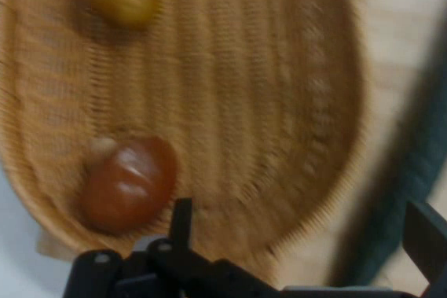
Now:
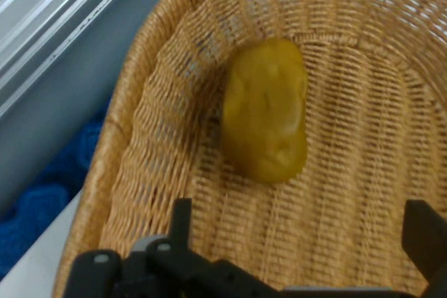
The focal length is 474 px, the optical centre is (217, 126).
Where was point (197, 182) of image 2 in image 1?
[91, 47]
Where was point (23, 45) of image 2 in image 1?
out of view
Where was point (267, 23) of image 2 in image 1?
out of view
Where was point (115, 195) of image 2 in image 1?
[22, 59]
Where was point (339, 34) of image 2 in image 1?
out of view
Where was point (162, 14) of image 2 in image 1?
out of view
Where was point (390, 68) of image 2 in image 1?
out of view
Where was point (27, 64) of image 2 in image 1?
out of view
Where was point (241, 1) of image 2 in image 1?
out of view
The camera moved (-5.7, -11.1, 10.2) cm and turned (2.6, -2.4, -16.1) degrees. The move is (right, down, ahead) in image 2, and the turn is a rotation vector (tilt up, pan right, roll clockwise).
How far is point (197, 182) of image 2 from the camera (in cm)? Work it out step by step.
Match in image 1: (91, 47)
Lens distortion: small
Corrected for the turn = (91, 47) rotated by (-2.6, 2.4, 16.1) degrees = (136, 41)
Shift in y = 41 - 182 = -141 px
Pixels from centre = 41 - 126 = -85 px
Depth = (focal length · move down - pixels from centre · move ahead) / shift = (474 · (-11.1) - (-85) · 10.2) / (-141) = (-5261.4 - (-867)) / (-141) = -4394.4 / (-141) = 31.2 cm
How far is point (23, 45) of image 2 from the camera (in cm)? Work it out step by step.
Match in image 1: out of view, so can't triangulate
Depth ≈ 43.2 cm
